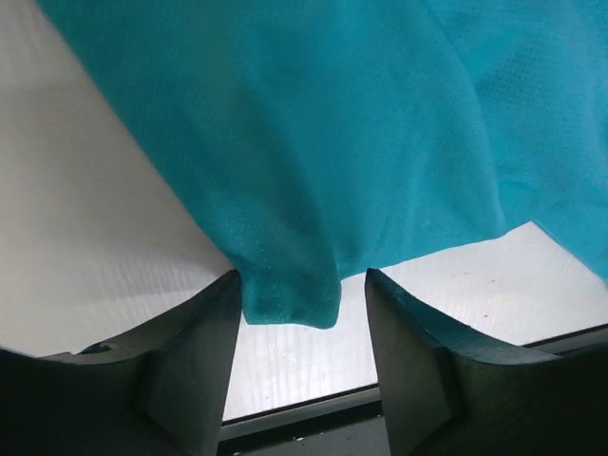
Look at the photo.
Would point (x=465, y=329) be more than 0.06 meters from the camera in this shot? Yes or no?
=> Yes.
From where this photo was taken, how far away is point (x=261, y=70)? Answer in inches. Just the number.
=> 4.2
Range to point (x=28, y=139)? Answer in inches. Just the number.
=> 4.0
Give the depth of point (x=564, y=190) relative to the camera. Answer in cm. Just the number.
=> 16.1
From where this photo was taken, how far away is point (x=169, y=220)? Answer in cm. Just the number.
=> 12.7
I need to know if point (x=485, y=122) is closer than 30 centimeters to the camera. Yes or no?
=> Yes.
